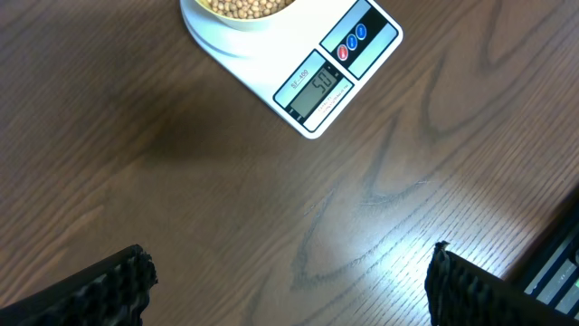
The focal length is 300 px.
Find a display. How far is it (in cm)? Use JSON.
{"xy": [322, 82], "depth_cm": 29.9}
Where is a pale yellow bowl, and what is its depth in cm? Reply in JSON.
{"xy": [258, 23], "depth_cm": 25.1}
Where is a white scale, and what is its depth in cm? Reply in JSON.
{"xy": [306, 62], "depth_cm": 29.7}
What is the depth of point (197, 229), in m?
0.31
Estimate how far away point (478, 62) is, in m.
0.32
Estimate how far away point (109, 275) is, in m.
0.08
